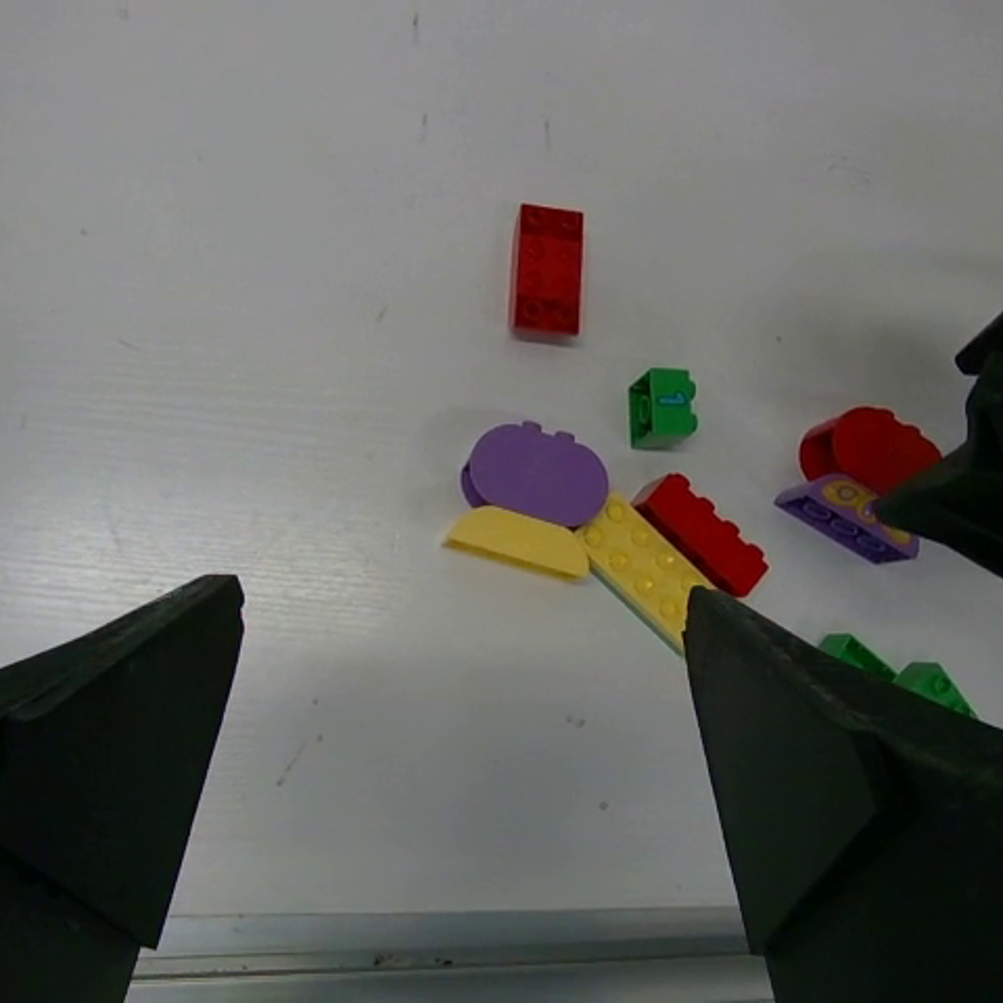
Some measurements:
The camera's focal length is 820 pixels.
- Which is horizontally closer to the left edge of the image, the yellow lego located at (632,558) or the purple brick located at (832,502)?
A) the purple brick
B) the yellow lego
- B) the yellow lego
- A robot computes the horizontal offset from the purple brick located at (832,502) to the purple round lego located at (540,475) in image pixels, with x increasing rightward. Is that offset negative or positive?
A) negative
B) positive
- A) negative
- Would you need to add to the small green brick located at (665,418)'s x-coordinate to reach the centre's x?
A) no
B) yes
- A) no
